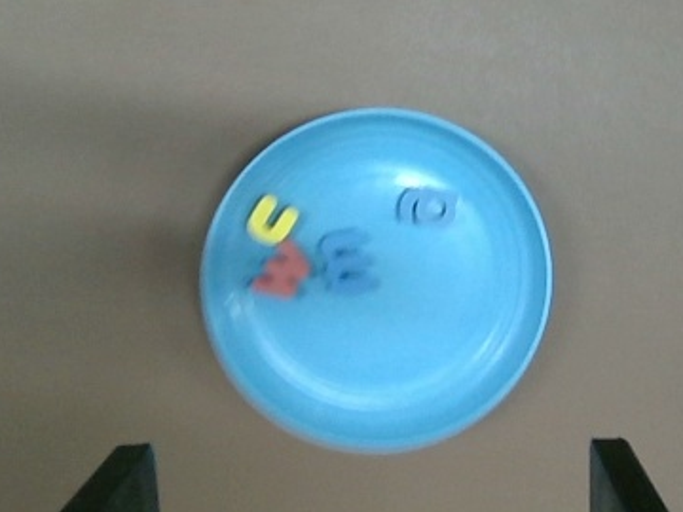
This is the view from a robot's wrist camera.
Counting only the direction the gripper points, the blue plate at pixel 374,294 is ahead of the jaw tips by 0.269m.
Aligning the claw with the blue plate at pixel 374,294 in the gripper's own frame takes 0.015m left and 0.038m down.
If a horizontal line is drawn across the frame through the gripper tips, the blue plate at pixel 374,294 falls above it.
